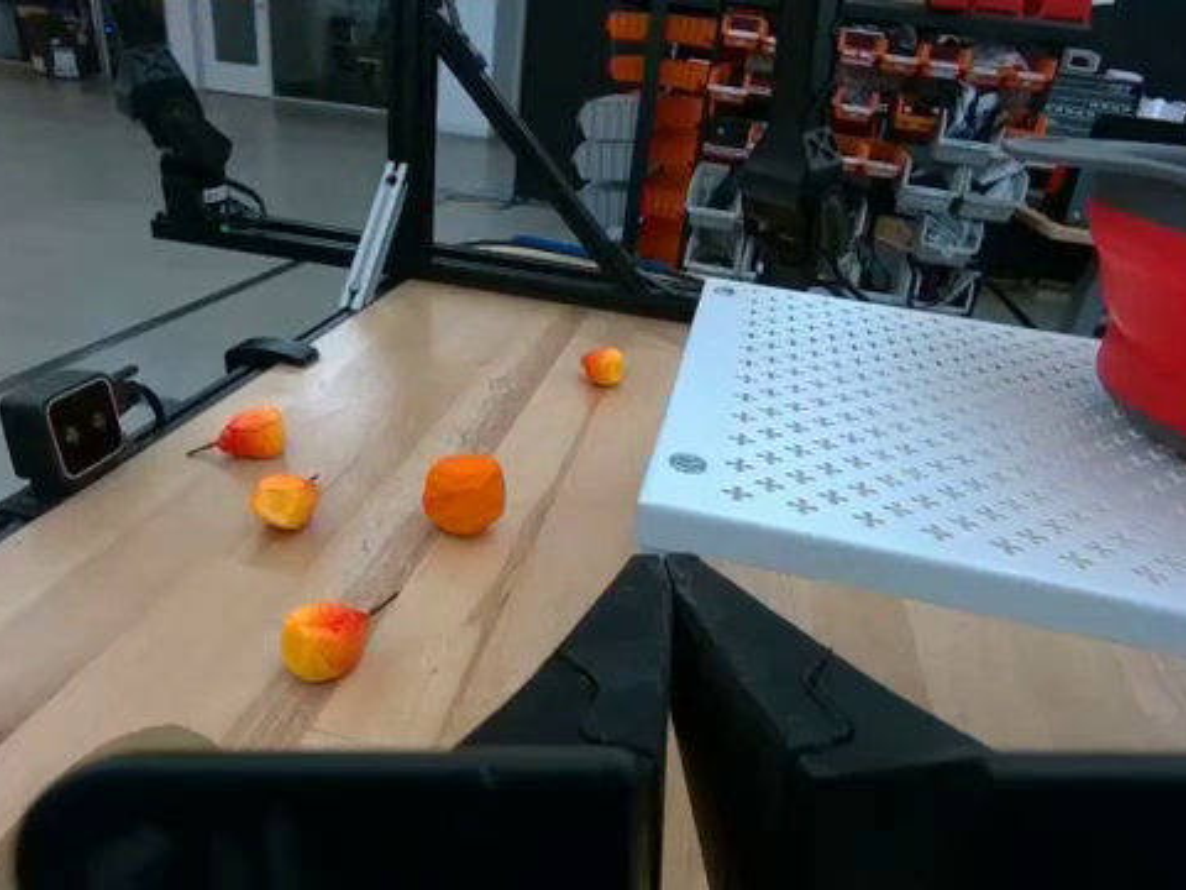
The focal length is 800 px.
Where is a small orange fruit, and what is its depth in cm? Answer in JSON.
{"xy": [465, 485], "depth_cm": 39.4}
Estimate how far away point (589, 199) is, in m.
3.083
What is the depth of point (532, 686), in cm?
6.8
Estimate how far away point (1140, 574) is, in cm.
18.1
